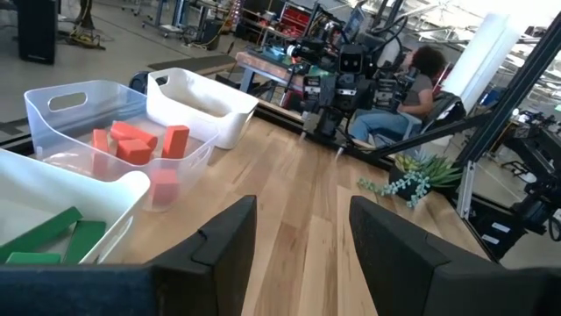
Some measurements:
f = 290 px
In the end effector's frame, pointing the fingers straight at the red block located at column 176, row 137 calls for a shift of 6.4 in to the left and 2.0 in down.
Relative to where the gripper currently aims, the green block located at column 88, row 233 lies 7.5 in to the left and 3.8 in down.
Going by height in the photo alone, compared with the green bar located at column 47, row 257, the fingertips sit higher.
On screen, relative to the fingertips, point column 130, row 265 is lower.
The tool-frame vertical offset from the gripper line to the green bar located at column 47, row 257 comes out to 3.4 in down.
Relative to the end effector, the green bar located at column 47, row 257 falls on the left.
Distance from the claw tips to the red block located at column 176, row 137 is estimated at 13.4 in.
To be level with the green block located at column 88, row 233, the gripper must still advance 4.9 in.
